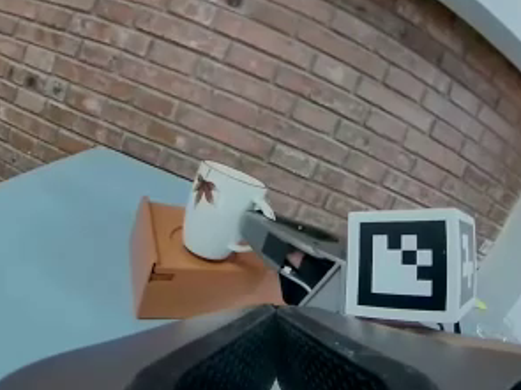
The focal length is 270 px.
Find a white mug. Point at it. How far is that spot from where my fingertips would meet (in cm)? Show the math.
Where the fingertips would meet: at (282, 302), depth: about 11.0 cm
White mug: at (225, 193), depth: about 24.3 cm
Forward = object depth - fingertip depth = 24.3 - 11.0 = 13.3 cm
Right of the fingertips: about -4.3 cm
Down from the fingertips: about -4.2 cm
Straight-line distance = sqrt(forward^2 + right^2 + down^2) = sqrt(13.3^2 + (-4.3)^2 + (-4.2)^2) = 14.6 cm
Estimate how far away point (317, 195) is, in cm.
65.6
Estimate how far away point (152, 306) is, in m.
0.240
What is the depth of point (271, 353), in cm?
9.8
